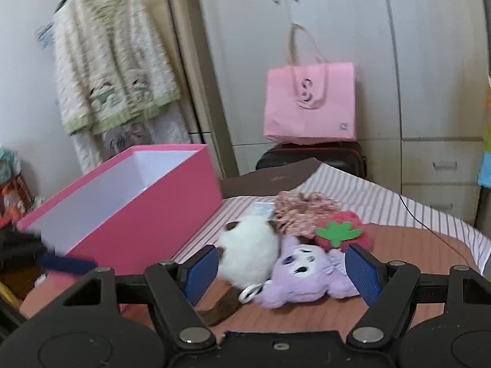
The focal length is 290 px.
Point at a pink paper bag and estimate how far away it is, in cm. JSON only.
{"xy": [310, 103], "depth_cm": 93.1}
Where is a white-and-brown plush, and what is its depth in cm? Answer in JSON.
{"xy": [251, 251], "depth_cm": 29.4}
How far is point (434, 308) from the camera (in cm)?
23.7
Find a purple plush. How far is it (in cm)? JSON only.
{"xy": [308, 278], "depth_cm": 26.8}
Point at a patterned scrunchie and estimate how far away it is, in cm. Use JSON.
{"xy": [302, 209], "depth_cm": 38.5}
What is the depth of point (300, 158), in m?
0.96
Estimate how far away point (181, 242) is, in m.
0.40
